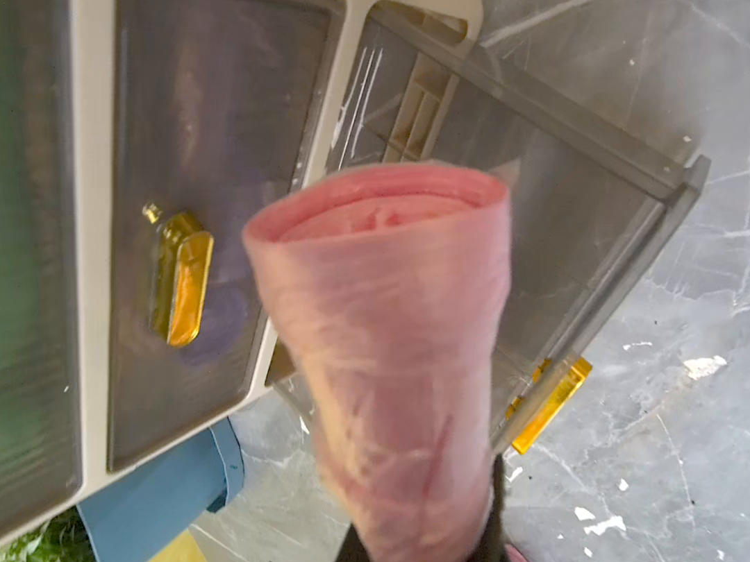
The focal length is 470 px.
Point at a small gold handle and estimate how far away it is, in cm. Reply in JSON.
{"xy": [184, 239], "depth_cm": 15.3}
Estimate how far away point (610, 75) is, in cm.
18.9
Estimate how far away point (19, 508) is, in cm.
16.9
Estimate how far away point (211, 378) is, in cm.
21.5
